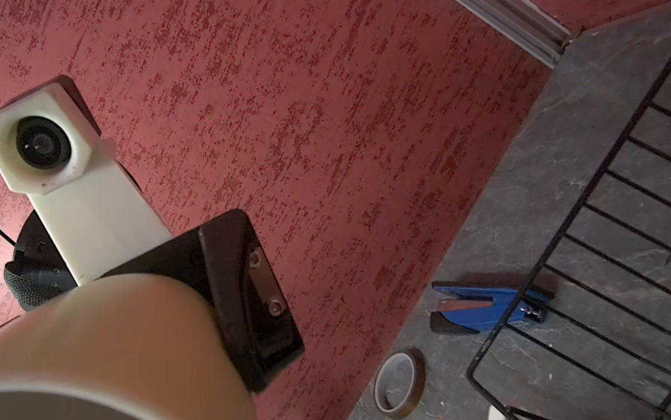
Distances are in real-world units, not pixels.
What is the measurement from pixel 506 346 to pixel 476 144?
34.8cm

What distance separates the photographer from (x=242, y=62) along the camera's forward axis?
626mm

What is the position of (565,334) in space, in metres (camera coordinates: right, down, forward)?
(0.217, 0.118, 0.449)

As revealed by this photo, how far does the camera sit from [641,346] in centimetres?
39.1

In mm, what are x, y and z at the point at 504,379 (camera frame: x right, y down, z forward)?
(176, 175, 477)

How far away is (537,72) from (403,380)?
0.505 metres

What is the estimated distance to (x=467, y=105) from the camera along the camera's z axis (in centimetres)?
73.4

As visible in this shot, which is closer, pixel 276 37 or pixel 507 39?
pixel 276 37

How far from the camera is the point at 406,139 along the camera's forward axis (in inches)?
28.04

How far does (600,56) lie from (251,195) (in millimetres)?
488

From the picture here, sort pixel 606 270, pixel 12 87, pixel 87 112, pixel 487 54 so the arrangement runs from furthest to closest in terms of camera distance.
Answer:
pixel 487 54, pixel 12 87, pixel 606 270, pixel 87 112

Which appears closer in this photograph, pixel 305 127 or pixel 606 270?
pixel 606 270

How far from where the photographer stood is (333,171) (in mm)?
685

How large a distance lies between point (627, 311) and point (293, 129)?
454 millimetres

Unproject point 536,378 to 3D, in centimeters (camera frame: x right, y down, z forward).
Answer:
(19.4, 16.1, 44.9)

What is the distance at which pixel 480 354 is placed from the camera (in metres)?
0.351

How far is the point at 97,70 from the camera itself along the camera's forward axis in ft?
1.859

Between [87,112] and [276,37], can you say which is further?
[276,37]

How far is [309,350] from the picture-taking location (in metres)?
0.714

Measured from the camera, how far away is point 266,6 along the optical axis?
628mm

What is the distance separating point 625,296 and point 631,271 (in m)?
0.039

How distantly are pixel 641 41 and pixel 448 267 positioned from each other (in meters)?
0.323

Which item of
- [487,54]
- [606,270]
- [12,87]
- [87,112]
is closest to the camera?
[87,112]
